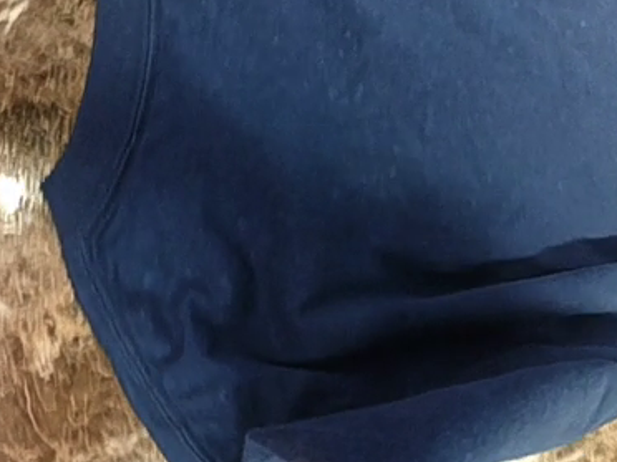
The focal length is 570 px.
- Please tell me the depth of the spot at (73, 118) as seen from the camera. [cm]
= 20.8
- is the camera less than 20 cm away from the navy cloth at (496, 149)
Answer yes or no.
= No
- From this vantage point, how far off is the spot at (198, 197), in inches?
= 8.4
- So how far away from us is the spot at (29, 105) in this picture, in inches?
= 8.0
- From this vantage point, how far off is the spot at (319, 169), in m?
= 0.222
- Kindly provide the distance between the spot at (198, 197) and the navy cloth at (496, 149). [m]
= 0.128
